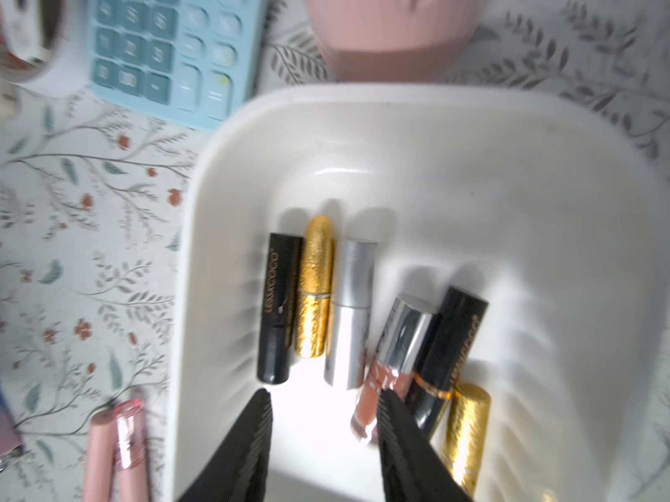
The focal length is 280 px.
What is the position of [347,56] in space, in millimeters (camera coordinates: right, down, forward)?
(6, -85, 131)

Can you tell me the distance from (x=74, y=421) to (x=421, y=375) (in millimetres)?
275

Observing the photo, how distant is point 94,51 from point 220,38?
0.091m

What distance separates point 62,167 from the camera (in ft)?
0.668

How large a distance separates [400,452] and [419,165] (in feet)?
0.380

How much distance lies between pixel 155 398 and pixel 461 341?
21.4cm

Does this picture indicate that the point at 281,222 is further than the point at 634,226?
Yes

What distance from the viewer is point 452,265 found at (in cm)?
15.0

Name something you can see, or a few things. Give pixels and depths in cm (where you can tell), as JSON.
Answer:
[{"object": "storage box", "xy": [417, 103]}, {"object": "peach gloss tube", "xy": [392, 360], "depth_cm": 14.4}, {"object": "gold-banded black lipstick", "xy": [448, 348], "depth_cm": 13.7}]

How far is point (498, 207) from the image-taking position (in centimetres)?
14.1

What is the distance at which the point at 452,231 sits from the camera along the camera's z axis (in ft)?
0.484

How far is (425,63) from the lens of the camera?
0.390 feet

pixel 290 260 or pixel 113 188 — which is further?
pixel 113 188

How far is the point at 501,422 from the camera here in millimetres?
150

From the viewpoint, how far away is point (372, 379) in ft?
0.491

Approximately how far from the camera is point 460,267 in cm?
14.9

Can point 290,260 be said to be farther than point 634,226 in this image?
Yes

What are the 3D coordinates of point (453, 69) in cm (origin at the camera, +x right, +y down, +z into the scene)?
(6.1, -8.7, 14.4)
